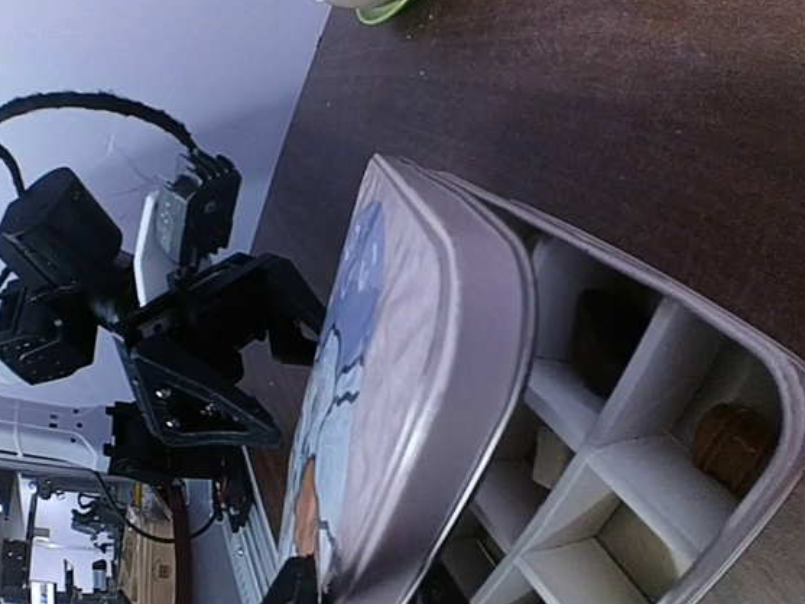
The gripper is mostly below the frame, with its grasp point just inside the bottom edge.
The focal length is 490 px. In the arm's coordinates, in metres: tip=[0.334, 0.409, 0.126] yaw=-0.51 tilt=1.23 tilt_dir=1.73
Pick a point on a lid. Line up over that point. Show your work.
Lid: at (421, 372)
Going straight down, the gripper lands at: (622, 531)
Error right in the image: about 0.043 m, after correcting for the viewing angle (in raw pixels, the point is left of the landing spot)
Error up in the image: about 0.031 m
Image right, in the arm's axes = (cos(yaw), sin(yaw)) = (cos(-0.51), sin(-0.51)) = (0.873, -0.488)
Image up, in the arm's axes = (-sin(yaw), cos(yaw)) = (0.488, 0.873)
Move = error right * image right + error up * image up = 0.043 * (0.873, -0.488) + 0.031 * (0.488, 0.873) = (0.053, 0.006) m
New position = tip + move = (0.334, 0.409) + (0.053, 0.006) = (0.387, 0.415) m
Length of the move = sqrt(0.053^2 + 0.006^2) = 0.053 m
Already lined up (within 0.02 m)? 0.053 >= 0.02, so no
